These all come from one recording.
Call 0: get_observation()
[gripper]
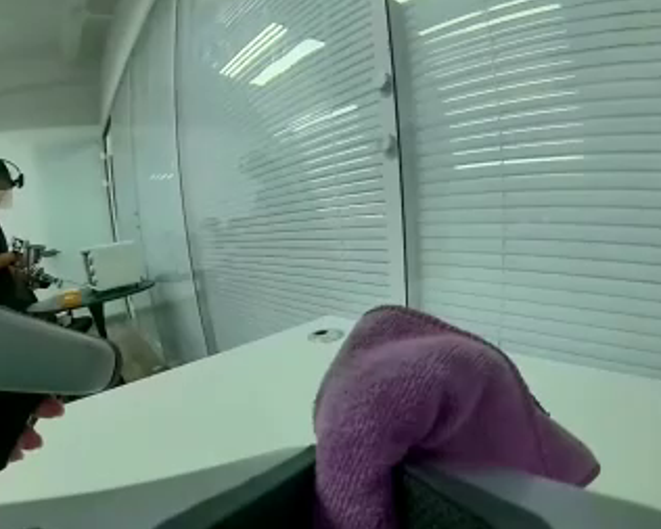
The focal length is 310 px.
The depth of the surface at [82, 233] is 132.5 inches.
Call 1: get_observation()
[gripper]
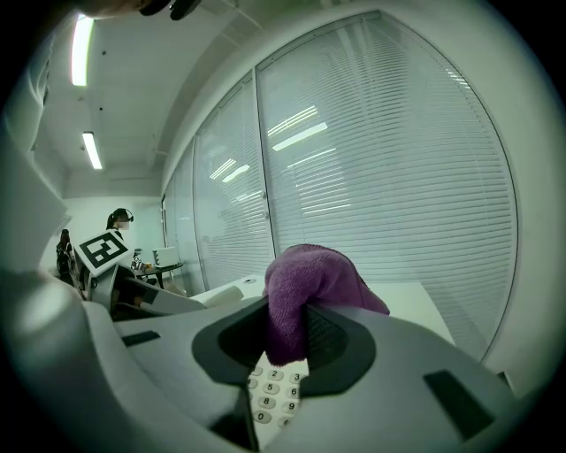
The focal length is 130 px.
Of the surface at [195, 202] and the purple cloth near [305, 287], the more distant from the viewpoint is the surface at [195, 202].
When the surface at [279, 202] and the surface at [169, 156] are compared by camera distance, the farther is the surface at [169, 156].
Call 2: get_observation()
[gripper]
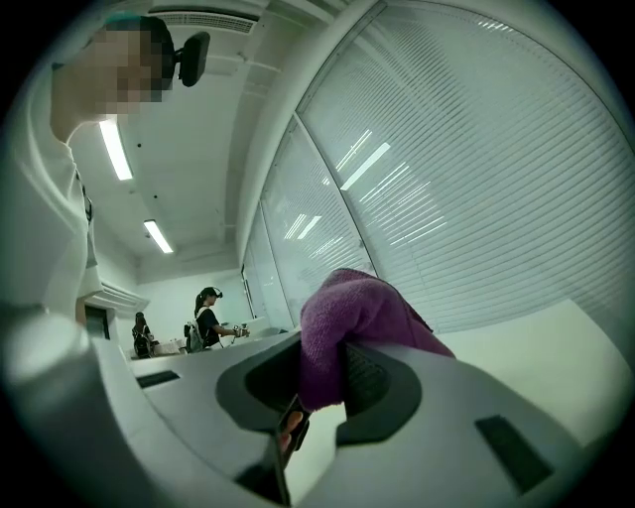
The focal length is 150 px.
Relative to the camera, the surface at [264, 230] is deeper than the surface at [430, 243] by 52.1 inches.
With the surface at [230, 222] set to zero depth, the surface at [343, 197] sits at -107.6 inches.
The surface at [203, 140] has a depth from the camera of 59.7 inches.
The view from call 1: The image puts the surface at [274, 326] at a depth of 3.3 inches.
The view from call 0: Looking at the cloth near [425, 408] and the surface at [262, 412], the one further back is the surface at [262, 412].
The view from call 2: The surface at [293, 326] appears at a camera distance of 55.8 inches.
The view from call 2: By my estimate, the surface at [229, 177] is 91.2 inches from the camera.
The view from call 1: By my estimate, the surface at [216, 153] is 39.5 inches from the camera.
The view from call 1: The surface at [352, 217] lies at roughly 18.5 inches from the camera.
